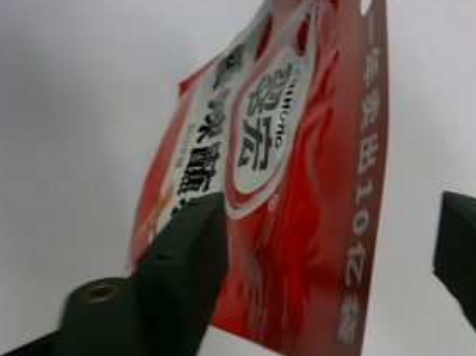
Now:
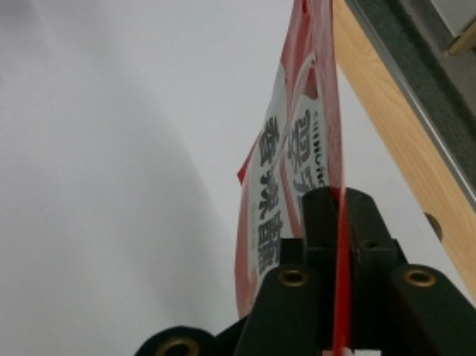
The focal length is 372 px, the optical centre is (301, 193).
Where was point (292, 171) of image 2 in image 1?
moved
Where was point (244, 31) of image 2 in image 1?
[445, 64]
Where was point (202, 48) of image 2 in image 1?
[398, 87]
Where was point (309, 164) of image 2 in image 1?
moved
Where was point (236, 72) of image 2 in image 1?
[441, 119]
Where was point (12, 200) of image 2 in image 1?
hidden
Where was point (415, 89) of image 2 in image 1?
out of view
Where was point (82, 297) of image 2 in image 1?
out of view
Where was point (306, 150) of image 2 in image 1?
moved
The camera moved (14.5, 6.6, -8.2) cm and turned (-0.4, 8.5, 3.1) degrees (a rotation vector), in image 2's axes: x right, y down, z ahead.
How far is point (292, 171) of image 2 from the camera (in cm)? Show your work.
Match in image 1: it moved, so can't triangulate
Depth ≈ 15.4 cm
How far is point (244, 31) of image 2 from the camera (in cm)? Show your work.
Match in image 1: (445, 64)
Lens distortion: small
Without the rotation = (445, 64) rotated by (0.4, -8.5, -3.1) degrees = (378, 61)
Shift in x = 378 - 244 = 134 px
Pixels from centre = 378 - 301 = 77 px
Depth = (focal length · move right - pixels from centre · move ahead) / shift = (372 · 14.5 - 77 · (-8.2)) / 134 = (5394 - (-631.4)) / 134 = 6025.4 / 134 = 45.0 cm
